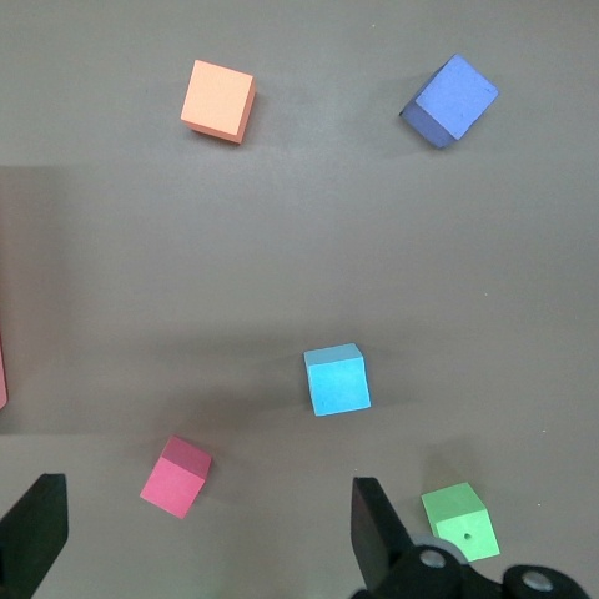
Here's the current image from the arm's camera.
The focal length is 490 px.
1. Suppose the pink-red cube @ [176, 481] slid a tiny bit left within the picture. Would its on-screen distance from the light blue block @ [336, 368] grow?
Yes
2. Moving the pink-red cube @ [176, 481] the greatest distance sideways to touch a side border, which border, right or left, would it touch?
Right
3. Measuring distance in pixels from the image's bottom edge, which of the pink-red cube @ [176, 481] or the light blue block @ [336, 368] is farther?
The light blue block
